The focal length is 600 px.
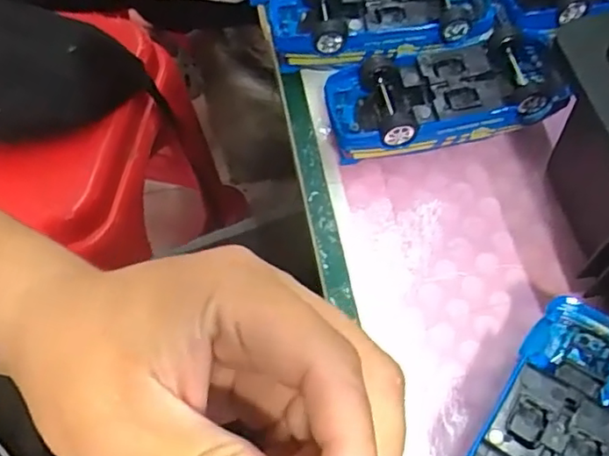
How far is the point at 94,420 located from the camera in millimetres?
166

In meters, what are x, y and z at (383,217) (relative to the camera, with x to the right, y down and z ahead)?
(0.044, -0.006, 0.339)

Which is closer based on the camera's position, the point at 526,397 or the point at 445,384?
the point at 526,397

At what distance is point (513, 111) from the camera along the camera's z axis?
0.33m

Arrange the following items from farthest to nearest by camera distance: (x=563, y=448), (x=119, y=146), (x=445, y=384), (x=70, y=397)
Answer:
(x=119, y=146) > (x=445, y=384) > (x=563, y=448) > (x=70, y=397)

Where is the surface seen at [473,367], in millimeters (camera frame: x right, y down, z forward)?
(84, 69, 298)

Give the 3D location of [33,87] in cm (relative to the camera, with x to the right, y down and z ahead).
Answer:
(-27.7, -14.4, 61.4)

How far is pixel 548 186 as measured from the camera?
14.01 inches

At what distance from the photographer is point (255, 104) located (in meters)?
1.25

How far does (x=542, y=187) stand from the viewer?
0.36 m

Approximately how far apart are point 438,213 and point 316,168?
7.5 cm

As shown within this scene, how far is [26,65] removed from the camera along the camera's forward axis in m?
0.61

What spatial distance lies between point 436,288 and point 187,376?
0.593 feet

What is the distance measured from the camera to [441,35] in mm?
365

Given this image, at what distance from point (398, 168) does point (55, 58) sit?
41.3 cm

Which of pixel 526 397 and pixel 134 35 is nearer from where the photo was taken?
pixel 526 397

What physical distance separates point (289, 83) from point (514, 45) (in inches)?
5.47

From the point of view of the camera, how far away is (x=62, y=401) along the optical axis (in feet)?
0.57

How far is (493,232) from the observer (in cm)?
33.6

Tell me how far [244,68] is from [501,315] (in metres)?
1.00

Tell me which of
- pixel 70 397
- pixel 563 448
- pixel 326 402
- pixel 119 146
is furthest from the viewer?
pixel 119 146

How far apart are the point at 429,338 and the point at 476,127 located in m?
0.12
